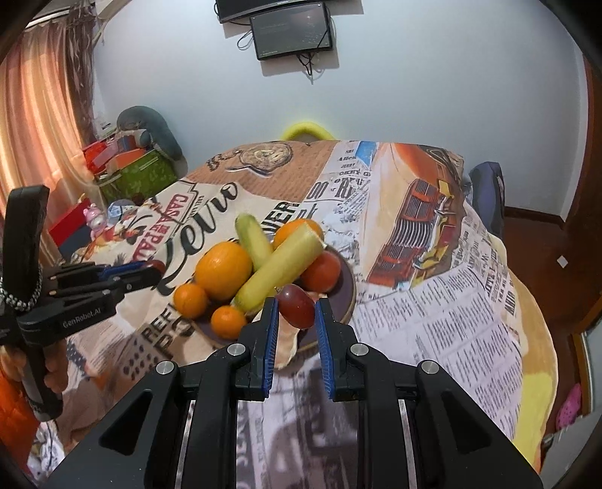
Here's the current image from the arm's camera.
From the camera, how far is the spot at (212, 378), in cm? 6.3 cm
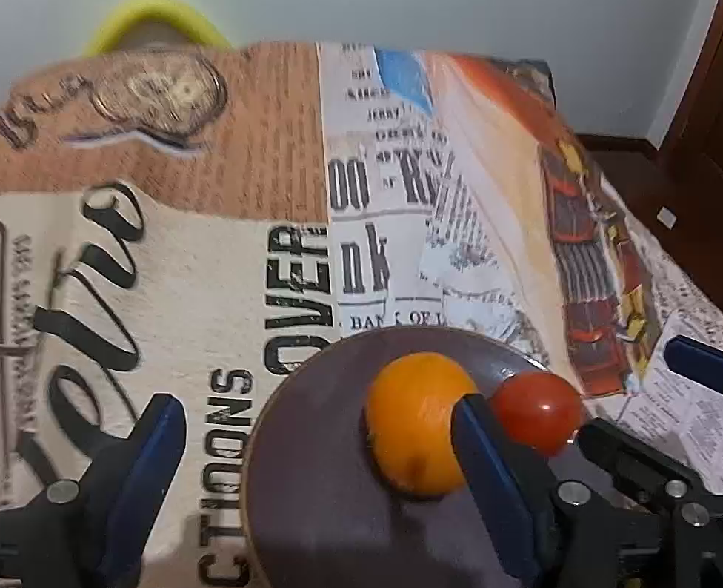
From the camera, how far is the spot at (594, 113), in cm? 160.8 cm
